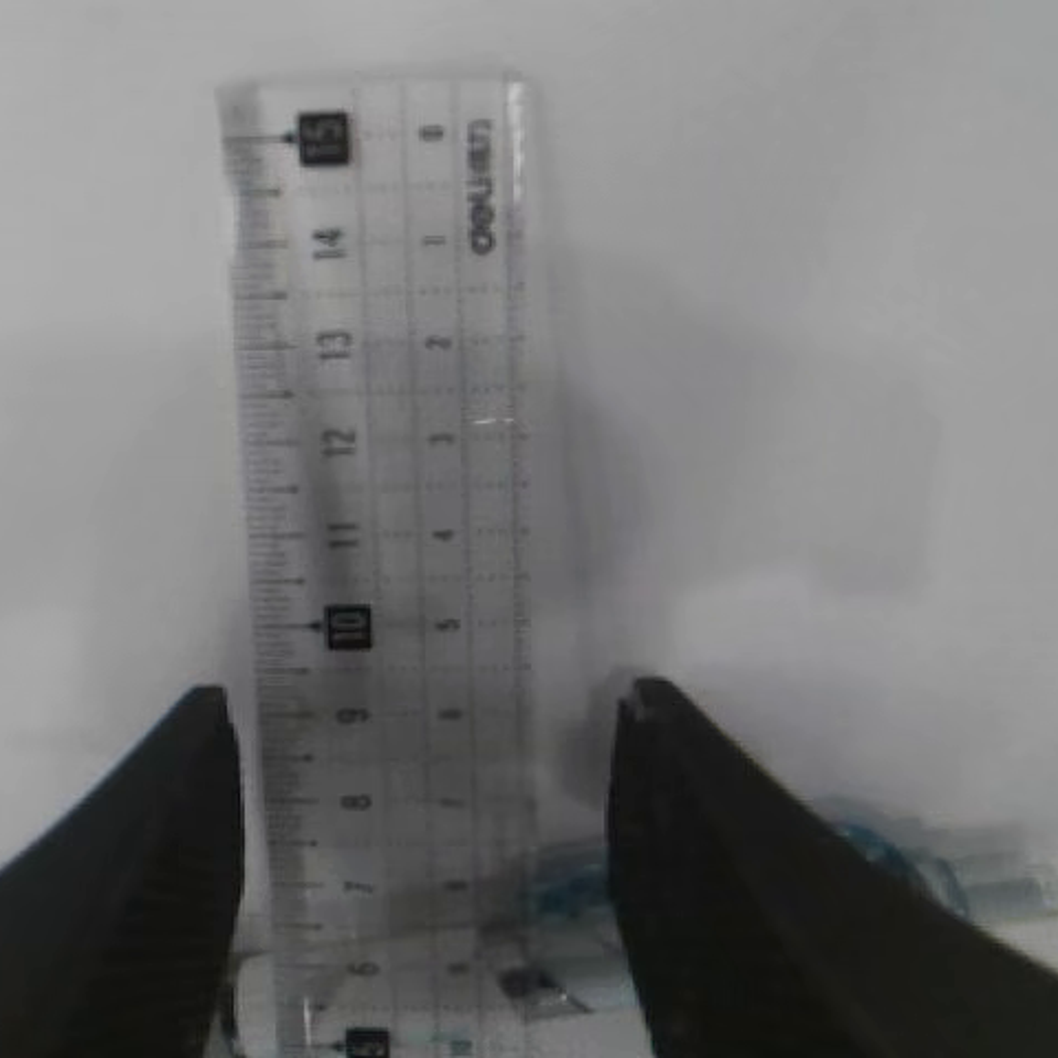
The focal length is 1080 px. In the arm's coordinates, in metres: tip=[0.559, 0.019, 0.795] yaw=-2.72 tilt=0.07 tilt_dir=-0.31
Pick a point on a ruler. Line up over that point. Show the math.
Ruler: pixel (378, 252)
Going straight down, the gripper lands at: (419, 711)
Offset right in the image ≈ -0.005 m
Offset up in the image ≈ 0.049 m
Image right, in the arm's axes = (cos(yaw), sin(yaw)) = (cos(-2.72), sin(-2.72)) = (-0.912, -0.409)
Image up, in the arm's axes = (-sin(yaw), cos(yaw)) = (0.409, -0.912)
Move = offset right × image right + offset up × image up = -0.005 × (-0.912, -0.409) + 0.049 × (0.409, -0.912) = (0.025, -0.043) m
New position = tip + move = (0.559, 0.019) + (0.025, -0.043) = (0.584, -0.024) m
Distance to move = √(0.025² + (-0.043)²) = 0.050 m
Lined up before moving (within 0.02 m)? 0.050 ≥ 0.02, so no
